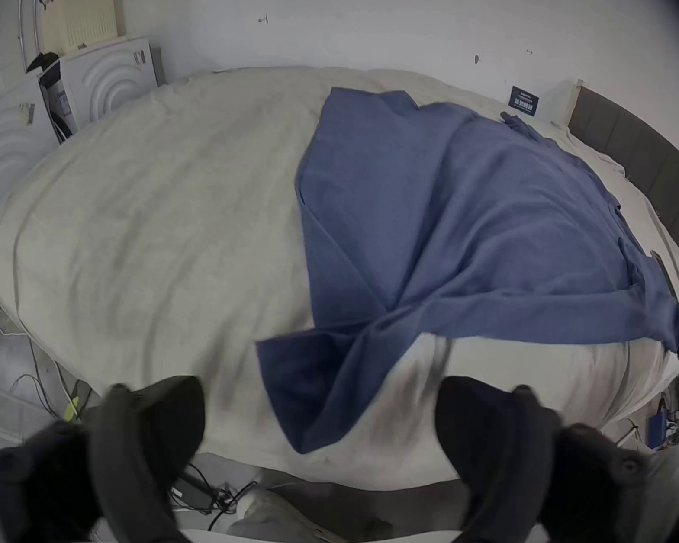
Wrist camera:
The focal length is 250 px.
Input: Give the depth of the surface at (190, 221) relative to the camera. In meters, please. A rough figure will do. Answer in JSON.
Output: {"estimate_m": 0.17}
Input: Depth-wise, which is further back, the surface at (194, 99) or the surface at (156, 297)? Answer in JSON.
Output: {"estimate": "surface at (194, 99)"}
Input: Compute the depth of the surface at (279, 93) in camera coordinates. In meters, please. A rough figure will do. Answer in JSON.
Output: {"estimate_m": 0.39}
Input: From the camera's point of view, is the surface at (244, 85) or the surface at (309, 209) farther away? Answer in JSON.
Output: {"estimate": "surface at (244, 85)"}
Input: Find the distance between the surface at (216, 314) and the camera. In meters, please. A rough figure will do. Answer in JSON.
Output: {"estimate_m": 0.13}
